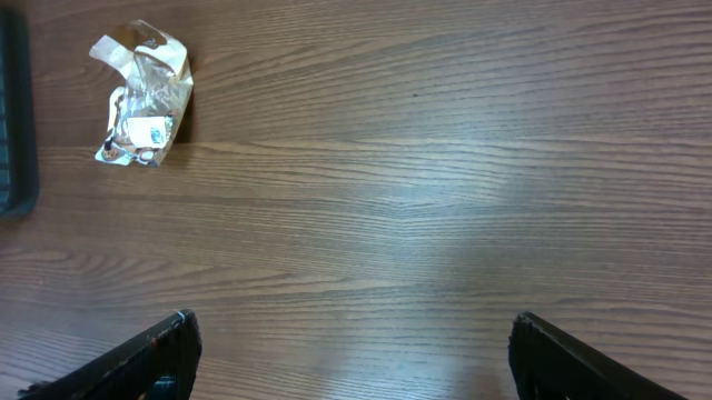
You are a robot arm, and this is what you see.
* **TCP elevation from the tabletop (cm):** 32.1
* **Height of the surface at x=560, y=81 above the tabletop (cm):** 0.0
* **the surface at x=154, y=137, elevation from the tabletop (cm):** 4.4
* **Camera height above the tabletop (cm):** 41.3
